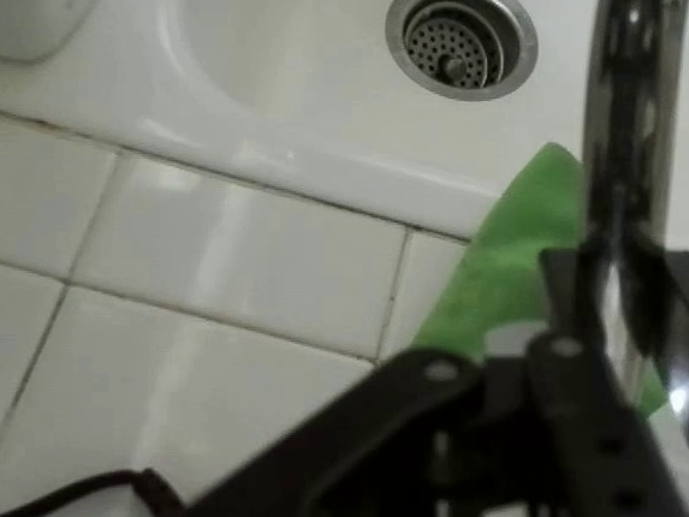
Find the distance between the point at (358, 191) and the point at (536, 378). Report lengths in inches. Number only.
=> 9.3
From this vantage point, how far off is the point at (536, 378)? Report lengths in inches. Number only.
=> 4.7
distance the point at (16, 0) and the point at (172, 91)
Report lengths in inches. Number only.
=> 2.5
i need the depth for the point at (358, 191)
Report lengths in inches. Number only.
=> 13.8
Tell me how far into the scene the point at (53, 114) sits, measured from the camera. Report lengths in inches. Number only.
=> 13.8
